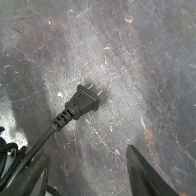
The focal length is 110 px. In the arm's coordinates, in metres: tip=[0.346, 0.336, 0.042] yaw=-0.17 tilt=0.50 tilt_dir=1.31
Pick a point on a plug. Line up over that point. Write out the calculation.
Plug: pixel (84, 100)
Going straight down, the gripper lands at: (85, 143)
Error right in the picture ≈ -0.002 m
Error up in the picture ≈ 0.046 m
Picture right, in the arm's axes = (cos(yaw), sin(yaw)) = (cos(-0.17), sin(-0.17)) = (0.986, -0.169)
Picture up, in the arm's axes = (-sin(yaw), cos(yaw)) = (0.169, 0.986)
Move = error right × picture right + error up × picture up = -0.002 × (0.986, -0.169) + 0.046 × (0.169, 0.986) = (0.006, 0.046) m
Target = tip + move = (0.346, 0.336) + (0.006, 0.046) = (0.352, 0.382) m
Length of the move = √(0.006² + 0.046²) = 0.046 m
Lined up before moving (within 0.02 m)? 0.046 ≥ 0.02, so no
